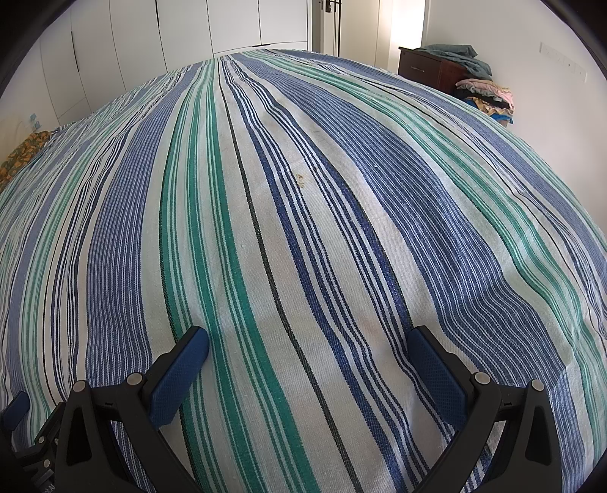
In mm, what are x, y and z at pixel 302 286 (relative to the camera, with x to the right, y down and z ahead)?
(-2, 13, 113)

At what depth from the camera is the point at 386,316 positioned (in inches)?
4.18

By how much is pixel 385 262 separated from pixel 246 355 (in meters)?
0.084

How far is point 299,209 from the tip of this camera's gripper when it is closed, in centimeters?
6.8

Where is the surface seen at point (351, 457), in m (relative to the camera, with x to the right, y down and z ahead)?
(0.019, 0.083, 0.071)

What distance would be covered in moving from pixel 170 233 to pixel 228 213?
1.61 inches

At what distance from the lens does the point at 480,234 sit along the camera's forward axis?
12.7cm

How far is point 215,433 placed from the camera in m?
0.078

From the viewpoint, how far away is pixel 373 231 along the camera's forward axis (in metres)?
0.128

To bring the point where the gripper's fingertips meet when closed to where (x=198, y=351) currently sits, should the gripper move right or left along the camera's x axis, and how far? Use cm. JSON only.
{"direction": "left", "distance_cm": 5.1}

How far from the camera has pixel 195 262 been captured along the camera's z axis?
121 millimetres

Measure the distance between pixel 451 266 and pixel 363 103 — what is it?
216 mm

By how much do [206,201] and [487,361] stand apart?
0.195 m

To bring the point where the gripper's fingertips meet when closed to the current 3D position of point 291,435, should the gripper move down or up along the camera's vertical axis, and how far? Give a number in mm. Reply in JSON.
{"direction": "down", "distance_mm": 37}

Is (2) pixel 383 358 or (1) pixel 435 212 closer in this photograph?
(2) pixel 383 358

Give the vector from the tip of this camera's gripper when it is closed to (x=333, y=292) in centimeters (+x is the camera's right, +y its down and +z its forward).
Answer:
(1.2, -2.1, -1.7)

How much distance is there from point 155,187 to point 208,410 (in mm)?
167

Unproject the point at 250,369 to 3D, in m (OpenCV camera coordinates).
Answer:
(-0.025, 0.049, 0.094)

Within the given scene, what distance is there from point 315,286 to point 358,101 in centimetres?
23.8

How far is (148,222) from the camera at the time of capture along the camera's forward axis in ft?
0.445

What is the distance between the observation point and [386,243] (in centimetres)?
12.4

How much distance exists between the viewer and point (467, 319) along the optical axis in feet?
0.338

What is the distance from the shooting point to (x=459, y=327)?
0.102 meters

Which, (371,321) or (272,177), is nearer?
(371,321)

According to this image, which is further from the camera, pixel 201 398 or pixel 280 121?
pixel 280 121

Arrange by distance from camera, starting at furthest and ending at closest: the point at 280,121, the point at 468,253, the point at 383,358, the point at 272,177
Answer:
1. the point at 280,121
2. the point at 272,177
3. the point at 468,253
4. the point at 383,358

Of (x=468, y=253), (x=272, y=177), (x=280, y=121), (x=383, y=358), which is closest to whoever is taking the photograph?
(x=383, y=358)
